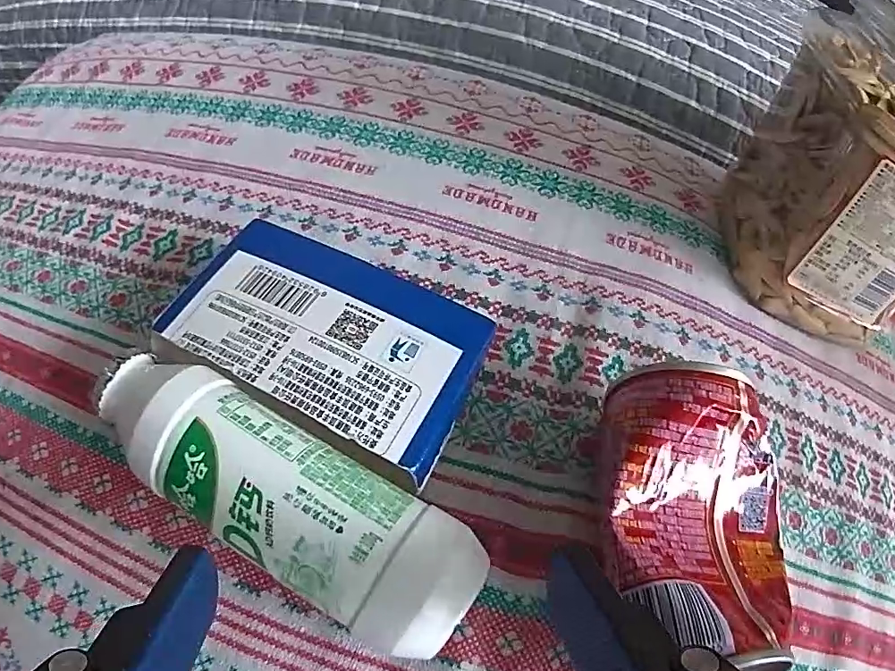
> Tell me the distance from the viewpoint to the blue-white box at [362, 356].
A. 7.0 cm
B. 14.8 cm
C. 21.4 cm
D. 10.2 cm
B.
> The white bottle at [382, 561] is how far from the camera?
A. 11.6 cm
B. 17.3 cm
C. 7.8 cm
A.
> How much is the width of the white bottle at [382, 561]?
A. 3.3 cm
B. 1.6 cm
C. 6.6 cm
A.
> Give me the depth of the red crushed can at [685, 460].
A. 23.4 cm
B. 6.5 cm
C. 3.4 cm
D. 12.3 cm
D.
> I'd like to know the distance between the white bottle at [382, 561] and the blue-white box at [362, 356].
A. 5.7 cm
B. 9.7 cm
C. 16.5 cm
A.
